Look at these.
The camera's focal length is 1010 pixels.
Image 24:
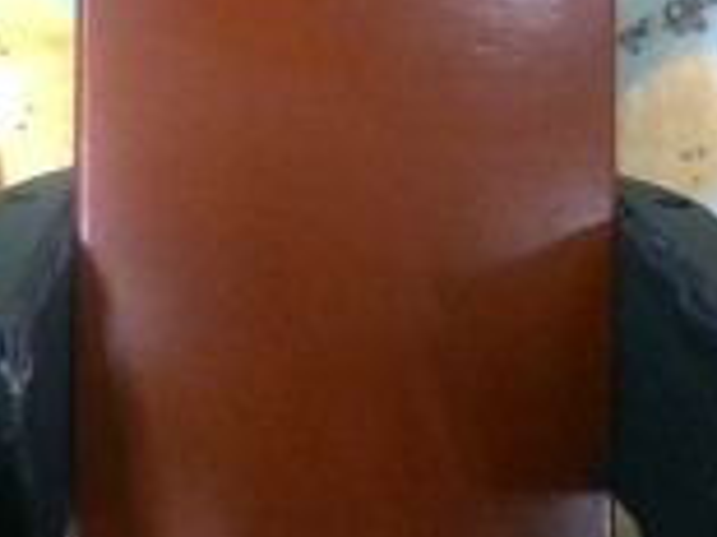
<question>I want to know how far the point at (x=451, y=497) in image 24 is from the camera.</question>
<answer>Estimated at 9.0 cm.</answer>
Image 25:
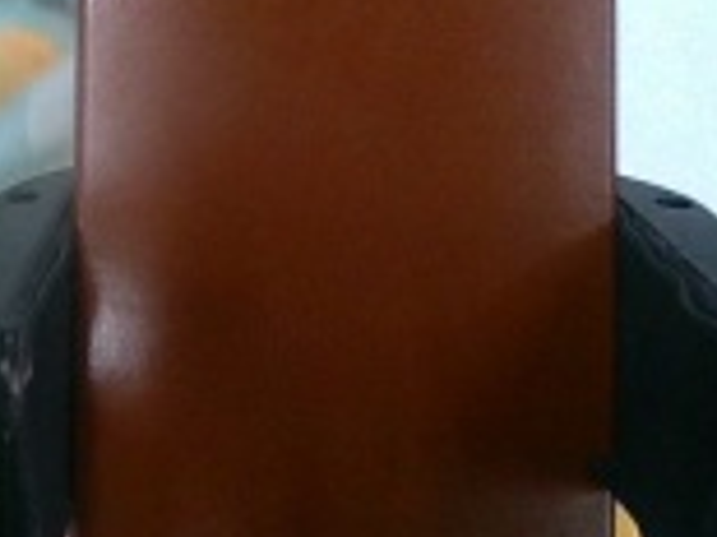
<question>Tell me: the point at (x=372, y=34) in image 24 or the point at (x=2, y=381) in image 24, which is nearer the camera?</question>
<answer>The point at (x=2, y=381) in image 24, by the look of it.</answer>
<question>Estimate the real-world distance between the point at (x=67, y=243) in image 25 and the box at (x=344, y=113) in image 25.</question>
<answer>Around 2.6 cm.</answer>
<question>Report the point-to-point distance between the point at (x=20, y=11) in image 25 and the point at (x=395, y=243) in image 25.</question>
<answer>13.6 cm</answer>
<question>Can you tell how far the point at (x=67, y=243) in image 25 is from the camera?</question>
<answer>Approximately 8.4 cm.</answer>
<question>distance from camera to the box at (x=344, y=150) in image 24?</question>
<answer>That's 8.8 cm.</answer>
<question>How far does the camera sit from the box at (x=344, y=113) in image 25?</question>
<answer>The depth is 8.7 cm.</answer>
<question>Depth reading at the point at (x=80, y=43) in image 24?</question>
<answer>Estimated at 8.5 cm.</answer>
